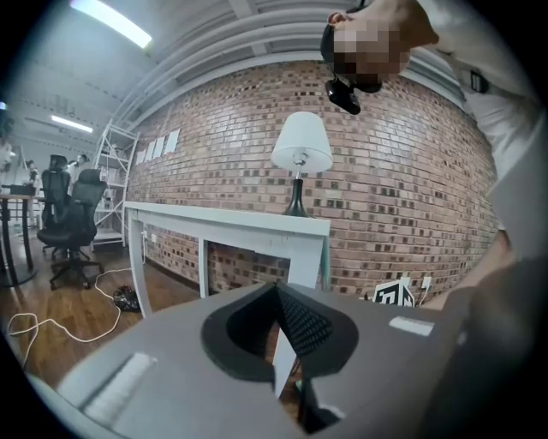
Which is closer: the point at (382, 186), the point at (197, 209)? the point at (197, 209)
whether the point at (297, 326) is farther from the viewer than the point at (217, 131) No.
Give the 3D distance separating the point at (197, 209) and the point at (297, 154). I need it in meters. That's roughly 0.361 m.
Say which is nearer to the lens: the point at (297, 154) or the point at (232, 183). The point at (297, 154) is closest.
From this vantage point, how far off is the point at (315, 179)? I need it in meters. The depth is 0.779 m.
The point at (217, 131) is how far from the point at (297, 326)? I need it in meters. approx 1.327 m
